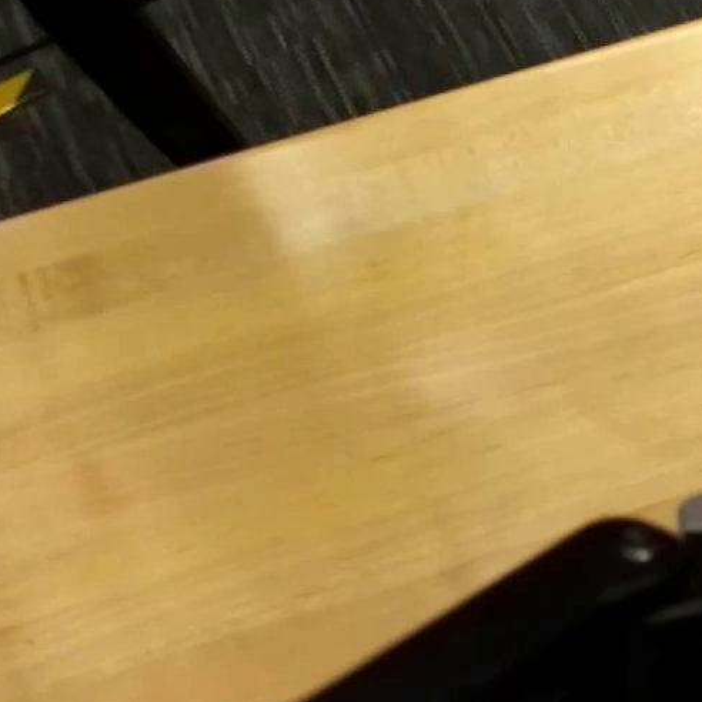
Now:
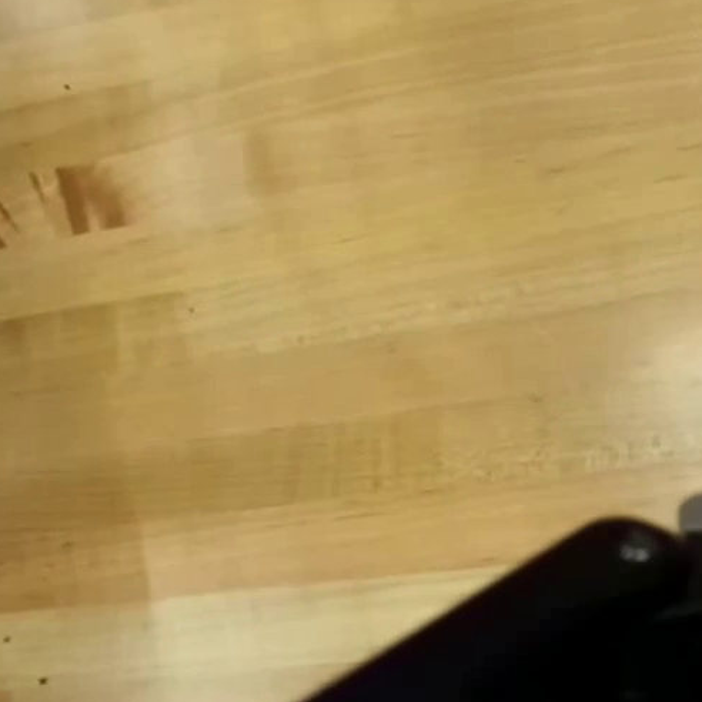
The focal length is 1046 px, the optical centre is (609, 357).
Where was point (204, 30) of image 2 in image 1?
[24, 368]
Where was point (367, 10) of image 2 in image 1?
[188, 334]
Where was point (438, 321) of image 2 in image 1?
[287, 612]
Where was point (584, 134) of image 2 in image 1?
[405, 422]
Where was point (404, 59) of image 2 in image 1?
[228, 374]
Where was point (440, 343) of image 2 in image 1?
[291, 633]
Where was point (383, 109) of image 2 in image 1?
[212, 421]
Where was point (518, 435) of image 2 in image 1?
out of view
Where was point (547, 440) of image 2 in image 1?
out of view
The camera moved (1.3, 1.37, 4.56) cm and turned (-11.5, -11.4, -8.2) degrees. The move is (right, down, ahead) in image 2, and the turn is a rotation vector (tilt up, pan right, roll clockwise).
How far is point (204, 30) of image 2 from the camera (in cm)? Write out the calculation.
In image 1: (24, 368)
Lens distortion: small
Without the rotation = (24, 368) rotated by (11.5, 11.4, 8.2) degrees = (281, 99)
Disparity in x = 281 - 204 = 77 px
Pixels from centre = 281 - 609 = -328 px
Depth = (focal length * move right - pixels from centre * move ahead) / disparity = (1046 * 1.3 - (-328) * 4.56) / 77 = (1359.8 - (-1495.68)) / 77 = 2855.48 / 77 = 37.1 cm
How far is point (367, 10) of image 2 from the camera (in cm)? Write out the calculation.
In image 1: (188, 334)
Lens distortion: small
Without the rotation = (188, 334) rotated by (11.5, 11.4, 8.2) degrees = (428, 83)
Disparity in y = 83 - 10 = 73 px
Pixels from centre = 83 - 357 = -274 px
Depth = (focal length * move down - pixels from centre * move ahead) / disparity = (1046 * 1.37 - (-274) * 4.56) / 73 = (1433.02 - (-1249.44)) / 73 = 2682.46 / 73 = 36.7 cm
